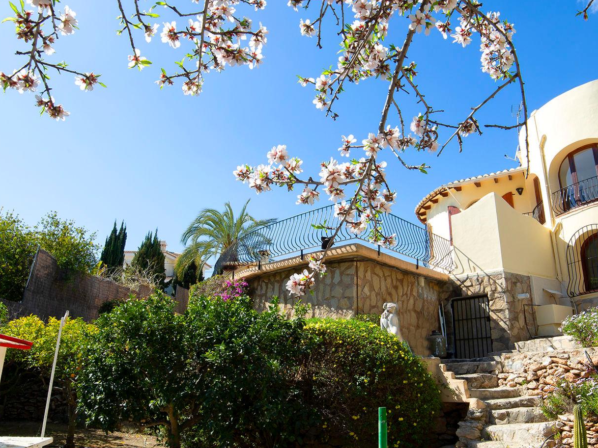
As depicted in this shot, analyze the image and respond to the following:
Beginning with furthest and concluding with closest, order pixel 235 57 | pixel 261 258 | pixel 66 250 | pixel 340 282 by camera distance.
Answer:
1. pixel 66 250
2. pixel 261 258
3. pixel 340 282
4. pixel 235 57

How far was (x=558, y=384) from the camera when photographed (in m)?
6.17

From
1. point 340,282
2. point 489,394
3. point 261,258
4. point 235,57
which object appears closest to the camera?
point 235,57

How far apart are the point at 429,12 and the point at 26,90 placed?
2.72 metres

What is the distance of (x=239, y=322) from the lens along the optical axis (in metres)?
5.87

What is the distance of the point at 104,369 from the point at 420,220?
40.8 ft

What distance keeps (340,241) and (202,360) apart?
3476mm

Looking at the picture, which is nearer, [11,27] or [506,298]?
[11,27]

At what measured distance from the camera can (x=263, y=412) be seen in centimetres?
546

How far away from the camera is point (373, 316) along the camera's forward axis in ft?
27.8

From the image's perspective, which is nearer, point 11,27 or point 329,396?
point 11,27

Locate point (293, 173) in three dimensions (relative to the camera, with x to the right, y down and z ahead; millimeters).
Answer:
(-22, -357, 3381)

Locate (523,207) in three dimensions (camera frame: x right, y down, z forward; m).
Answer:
(7.16, -0.52, 14.30)

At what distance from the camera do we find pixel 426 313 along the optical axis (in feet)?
33.1

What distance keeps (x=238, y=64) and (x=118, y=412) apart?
14.7 feet

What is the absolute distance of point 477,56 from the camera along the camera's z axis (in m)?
3.61

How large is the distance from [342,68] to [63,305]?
11848 mm

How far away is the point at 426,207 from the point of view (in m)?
15.8

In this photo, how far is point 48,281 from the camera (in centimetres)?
1261

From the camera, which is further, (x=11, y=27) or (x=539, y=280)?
(x=539, y=280)

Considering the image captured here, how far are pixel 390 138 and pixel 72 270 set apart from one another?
39.0 ft

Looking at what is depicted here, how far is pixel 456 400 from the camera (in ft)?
22.3

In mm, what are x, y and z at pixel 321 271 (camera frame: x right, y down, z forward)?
(196, 378, 3763)
